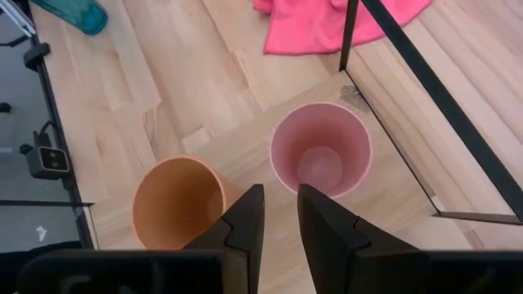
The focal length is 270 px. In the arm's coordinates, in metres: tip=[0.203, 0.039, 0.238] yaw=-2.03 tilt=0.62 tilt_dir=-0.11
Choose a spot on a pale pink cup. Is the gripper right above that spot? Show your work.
Pale pink cup: pixel (320, 144)
Where the gripper would land: (313, 204)
Gap right in the image ~ 0.013 m
Gap up in the image ~ 0.069 m
Image right, in the arm's axes = (cos(yaw), sin(yaw)) = (cos(-2.03), sin(-2.03)) = (-0.443, -0.896)
Image up, in the arm's axes = (-sin(yaw), cos(yaw)) = (0.896, -0.443)
Move = gap right * image right + gap up * image up = 0.013 * (-0.443, -0.896) + 0.069 * (0.896, -0.443) = (0.056, -0.042) m
Goal = tip + move = (0.203, 0.039) + (0.056, -0.042) = (0.259, -0.003) m
Distance to move = sqrt(0.056**2 + (-0.042)**2) = 0.070 m
Lined up (within 0.02 m)? 0.070 >= 0.02, so no
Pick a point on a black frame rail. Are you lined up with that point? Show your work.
Black frame rail: pixel (505, 184)
Where the gripper would land: (313, 204)
Gap right in the image ~ 0.116 m
Gap up in the image ~ 0.008 m
Image right, in the arm's axes = (cos(yaw), sin(yaw)) = (cos(-2.03), sin(-2.03)) = (-0.443, -0.896)
Image up, in the arm's axes = (-sin(yaw), cos(yaw)) = (0.896, -0.443)
Move = gap right * image right + gap up * image up = 0.116 * (-0.443, -0.896) + 0.008 * (0.896, -0.443) = (-0.044, -0.107) m
Goal = tip + move = (0.203, 0.039) + (-0.044, -0.107) = (0.159, -0.068) m
Distance to move = sqrt((-0.044)**2 + (-0.107)**2) = 0.116 m
Lined up (within 0.02 m)? 0.116 >= 0.02, so no
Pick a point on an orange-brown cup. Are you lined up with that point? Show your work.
Orange-brown cup: pixel (185, 195)
Where the gripper would land: (313, 204)
Gap right in the image ~ -0.129 m
Gap up in the image ~ 0.009 m
Image right, in the arm's axes = (cos(yaw), sin(yaw)) = (cos(-2.03), sin(-2.03)) = (-0.443, -0.896)
Image up, in the arm's axes = (-sin(yaw), cos(yaw)) = (0.896, -0.443)
Move = gap right * image right + gap up * image up = -0.129 * (-0.443, -0.896) + 0.009 * (0.896, -0.443) = (0.065, 0.112) m
Goal = tip + move = (0.203, 0.039) + (0.065, 0.112) = (0.268, 0.151) m
Distance to move = sqrt(0.065**2 + 0.112**2) = 0.129 m
Lined up (within 0.02 m)? 0.129 >= 0.02, so no
